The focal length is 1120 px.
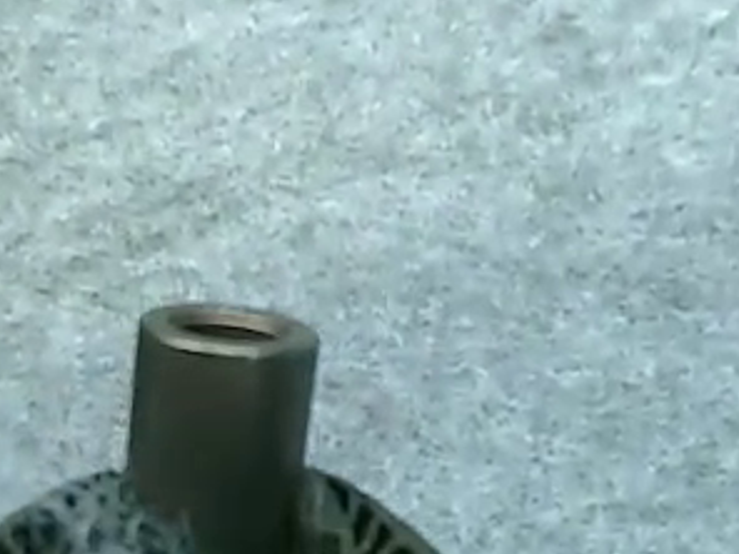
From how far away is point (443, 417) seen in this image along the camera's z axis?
0.175 m

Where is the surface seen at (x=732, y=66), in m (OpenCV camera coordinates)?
(0.062, -0.036, 0.200)

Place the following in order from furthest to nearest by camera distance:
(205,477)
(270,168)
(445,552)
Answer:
1. (270,168)
2. (445,552)
3. (205,477)

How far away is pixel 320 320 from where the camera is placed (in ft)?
0.587

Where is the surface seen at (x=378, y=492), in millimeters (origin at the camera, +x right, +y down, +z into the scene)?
(1, 33, 170)

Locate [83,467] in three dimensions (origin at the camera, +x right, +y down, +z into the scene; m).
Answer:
(-0.043, 0.029, 0.168)

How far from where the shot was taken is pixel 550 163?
191mm

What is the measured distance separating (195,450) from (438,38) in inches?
4.48

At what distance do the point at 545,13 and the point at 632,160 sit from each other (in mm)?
31

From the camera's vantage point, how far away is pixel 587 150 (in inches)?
7.58

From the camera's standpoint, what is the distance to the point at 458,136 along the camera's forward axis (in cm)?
19.2

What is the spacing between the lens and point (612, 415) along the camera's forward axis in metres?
0.177

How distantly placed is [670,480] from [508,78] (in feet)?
0.235

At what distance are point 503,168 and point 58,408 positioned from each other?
8.2 cm

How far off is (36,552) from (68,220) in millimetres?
86

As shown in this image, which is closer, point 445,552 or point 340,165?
point 445,552

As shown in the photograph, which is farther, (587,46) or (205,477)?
(587,46)

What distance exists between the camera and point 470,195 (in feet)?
0.618

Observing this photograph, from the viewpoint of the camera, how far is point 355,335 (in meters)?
0.179

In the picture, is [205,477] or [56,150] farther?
[56,150]

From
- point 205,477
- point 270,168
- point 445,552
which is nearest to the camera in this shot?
point 205,477

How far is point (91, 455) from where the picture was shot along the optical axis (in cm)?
16.9

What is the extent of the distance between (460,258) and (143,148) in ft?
0.184
